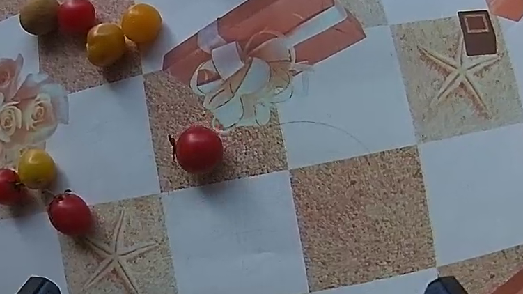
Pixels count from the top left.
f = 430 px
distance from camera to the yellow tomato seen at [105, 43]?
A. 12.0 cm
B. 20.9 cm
B
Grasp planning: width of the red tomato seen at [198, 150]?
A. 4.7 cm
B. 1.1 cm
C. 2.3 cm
C
